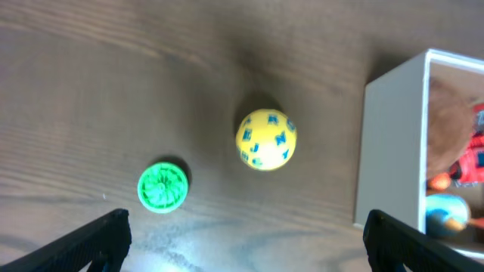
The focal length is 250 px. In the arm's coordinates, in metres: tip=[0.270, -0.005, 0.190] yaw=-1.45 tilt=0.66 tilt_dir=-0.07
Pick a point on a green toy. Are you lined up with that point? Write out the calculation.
Green toy: at (163, 180)
Spot straight below the gripper: (217, 196)
Error right in the picture ≈ -0.058 m
Error up in the picture ≈ 0.017 m
Picture right, in the arm's axes = (cos(yaw), sin(yaw)) = (cos(-1.45), sin(-1.45)) = (0.121, -0.993)
Picture up, in the arm's axes = (-sin(yaw), cos(yaw)) = (0.993, 0.121)
Move = error right · picture right + error up · picture up = -0.058 · (0.121, -0.993) + 0.017 · (0.993, 0.121) = (0.010, 0.060) m
Target = tip + move = (0.270, -0.005) + (0.010, 0.060) = (0.280, 0.055) m
Length of the move = √(0.010² + 0.060²) = 0.061 m
Lined up (within 0.02 m)? 0.061 ≥ 0.02, so no
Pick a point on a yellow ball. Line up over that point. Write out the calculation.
Yellow ball: at (266, 136)
Spot straight below the gripper: (217, 196)
Error right in the picture ≈ 0.043 m
Error up in the picture ≈ 0.061 m
Picture right, in the arm's axes = (cos(yaw), sin(yaw)) = (cos(-1.45), sin(-1.45)) = (0.121, -0.993)
Picture up, in the arm's axes = (-sin(yaw), cos(yaw)) = (0.993, 0.121)
Move = error right · picture right + error up · picture up = 0.043 · (0.121, -0.993) + 0.061 · (0.993, 0.121) = (0.066, -0.035) m
Target = tip + move = (0.270, -0.005) + (0.066, -0.035) = (0.336, -0.040) m
Length of the move = √(0.066² + (-0.035)²) = 0.075 m
Lined up before moving (within 0.02 m)? 0.075 ≥ 0.02, so no
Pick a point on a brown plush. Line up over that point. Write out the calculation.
Brown plush: at (451, 115)
Spot straight below the gripper: (217, 196)
Error right in the picture ≈ 0.230 m
Error up in the picture ≈ 0.085 m
Picture right, in the arm's axes = (cos(yaw), sin(yaw)) = (cos(-1.45), sin(-1.45)) = (0.121, -0.993)
Picture up, in the arm's axes = (-sin(yaw), cos(yaw)) = (0.993, 0.121)
Move = error right · picture right + error up · picture up = 0.230 · (0.121, -0.993) + 0.085 · (0.993, 0.121) = (0.112, -0.218) m
Target = tip + move = (0.270, -0.005) + (0.112, -0.218) = (0.382, -0.223) m
Length of the move = √(0.112² + (-0.218)²) = 0.245 m
Lined up before moving (within 0.02 m)? 0.245 ≥ 0.02, so no
